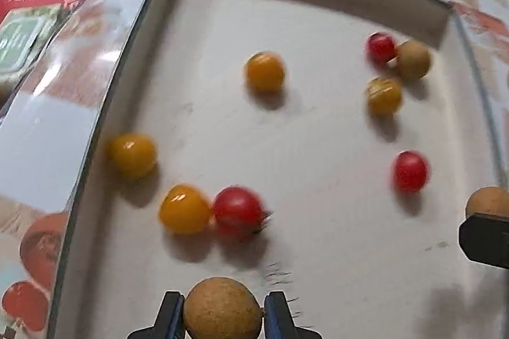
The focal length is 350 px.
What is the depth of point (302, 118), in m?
0.179
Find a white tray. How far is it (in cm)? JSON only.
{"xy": [335, 255], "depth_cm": 16.0}
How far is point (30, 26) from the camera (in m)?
0.351
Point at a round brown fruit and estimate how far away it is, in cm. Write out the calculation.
Pixel: (221, 322)
Edge pixels: (183, 308), (262, 322)
Span in the image = √((262 - 183)² + (322 - 308)²) = 80 px
Physical span ≈ 2.6 cm
Distance from the camera = focal length · physical span / span in the image = 350 · 2.6 / 80 = 11.4 cm
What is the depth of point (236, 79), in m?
0.184
